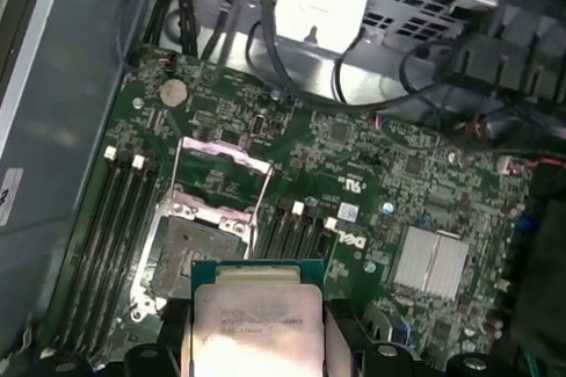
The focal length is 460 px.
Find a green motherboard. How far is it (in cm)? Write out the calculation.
Location: (406, 216)
Opposite edges: (84, 191), (487, 313)
Span in the image = sqrt((487 - 84)**2 + (313 - 191)**2) = 421 px
Actual span ~ 30.1 cm
Depth = focal length * actual span / span in the image = 460 * 30.1 / 421 = 32.9 cm
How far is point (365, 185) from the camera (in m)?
0.330
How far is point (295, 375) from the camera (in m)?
0.151
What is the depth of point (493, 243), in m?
0.327
